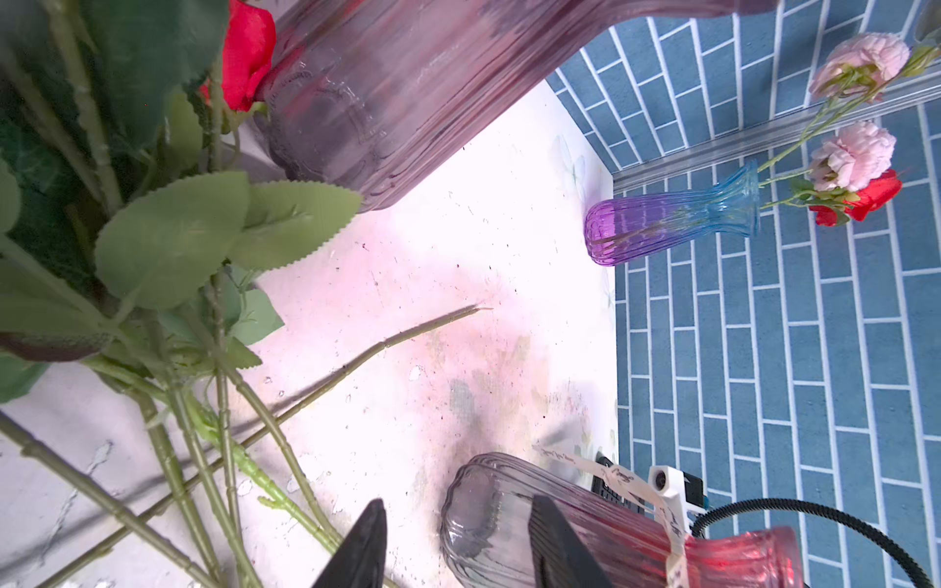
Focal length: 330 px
Is the stem at <109, 503> less than 4 in from where the fingers end? Answer yes or no.
No.

